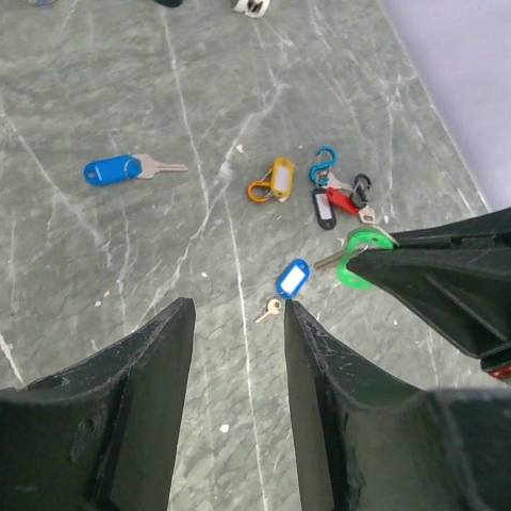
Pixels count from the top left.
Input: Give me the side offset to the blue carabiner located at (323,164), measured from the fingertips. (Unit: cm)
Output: Right: 7.0cm
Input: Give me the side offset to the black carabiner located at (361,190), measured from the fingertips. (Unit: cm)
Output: Right: 11.7cm
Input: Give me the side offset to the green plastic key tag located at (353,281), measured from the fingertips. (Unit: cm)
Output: Right: 5.2cm
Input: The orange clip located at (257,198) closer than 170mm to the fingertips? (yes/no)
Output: No
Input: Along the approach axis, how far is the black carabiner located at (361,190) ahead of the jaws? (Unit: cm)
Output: 28.9cm
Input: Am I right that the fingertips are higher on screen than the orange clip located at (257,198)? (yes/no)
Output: No
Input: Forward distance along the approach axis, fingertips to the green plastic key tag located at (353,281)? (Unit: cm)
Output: 5.6cm
